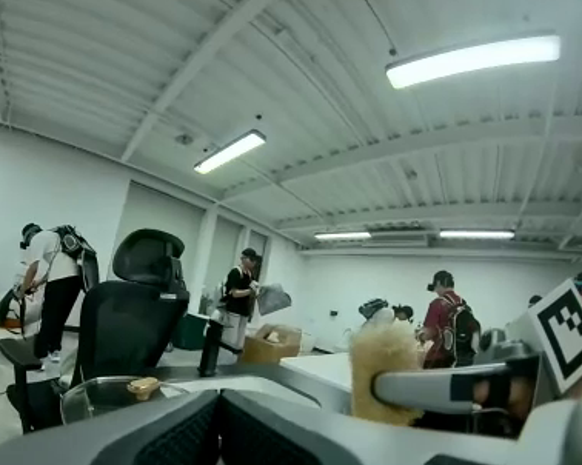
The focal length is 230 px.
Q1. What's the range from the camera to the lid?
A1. About 33 cm

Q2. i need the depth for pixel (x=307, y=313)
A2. About 501 cm

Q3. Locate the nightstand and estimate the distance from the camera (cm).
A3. This image doesn't seem to have a nightstand in it.

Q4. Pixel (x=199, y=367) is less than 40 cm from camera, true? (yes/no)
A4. No

